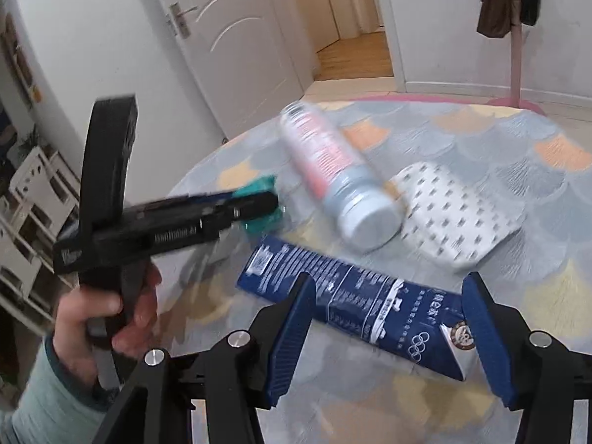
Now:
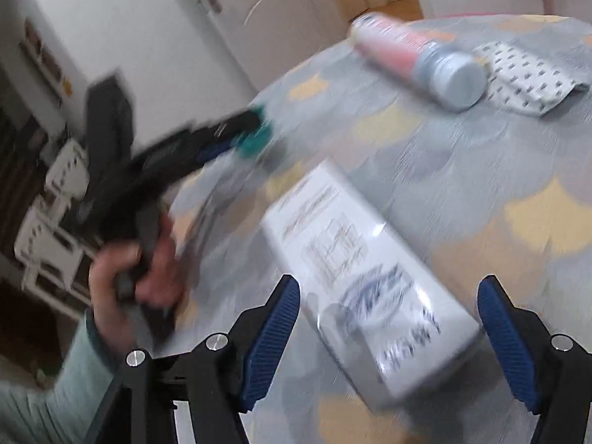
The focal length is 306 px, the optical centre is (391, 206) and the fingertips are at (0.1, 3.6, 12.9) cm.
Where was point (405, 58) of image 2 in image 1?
[318, 183]
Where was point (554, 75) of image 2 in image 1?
[475, 227]
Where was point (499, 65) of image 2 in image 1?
[417, 201]
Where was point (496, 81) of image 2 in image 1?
[412, 221]
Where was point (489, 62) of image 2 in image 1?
[407, 196]
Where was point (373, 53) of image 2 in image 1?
[294, 158]
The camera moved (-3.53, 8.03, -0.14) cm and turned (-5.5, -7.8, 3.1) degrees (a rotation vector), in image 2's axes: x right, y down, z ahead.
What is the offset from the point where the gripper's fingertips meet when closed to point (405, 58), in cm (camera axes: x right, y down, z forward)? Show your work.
In image 1: (318, 183)
Lens distortion: too large to triangulate
Depth ~ 21.6 cm
Right of the camera ~ 1.1 cm
Down from the camera ~ -11.5 cm
From the fingertips = (right, down, depth) - fingertips = (1.1, -11.5, 21.6) - (0.1, 3.6, 12.9) = (1.0, -15.1, 8.7) cm
Would the fingertips close on that exact spot? no
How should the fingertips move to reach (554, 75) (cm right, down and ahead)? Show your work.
In image 1: (475, 227)
Lens distortion: too large to triangulate
Depth ~ 17.1 cm
Right of the camera ~ 11.0 cm
Down from the camera ~ -8.8 cm
From the fingertips = (right, down, depth) - fingertips = (11.0, -8.8, 17.1) - (0.1, 3.6, 12.9) = (10.9, -12.4, 4.2) cm
Would the fingertips close on that exact spot? no
